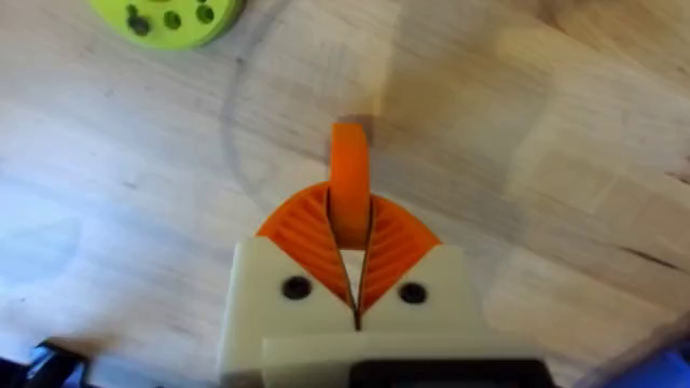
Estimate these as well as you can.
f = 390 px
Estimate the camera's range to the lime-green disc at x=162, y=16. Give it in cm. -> 21.8
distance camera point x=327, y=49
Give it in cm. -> 24.1
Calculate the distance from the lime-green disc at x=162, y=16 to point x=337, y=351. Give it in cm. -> 20.4
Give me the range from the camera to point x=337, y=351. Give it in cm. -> 11.2
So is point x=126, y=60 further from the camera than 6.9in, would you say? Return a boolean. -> true
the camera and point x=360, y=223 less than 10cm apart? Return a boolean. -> false
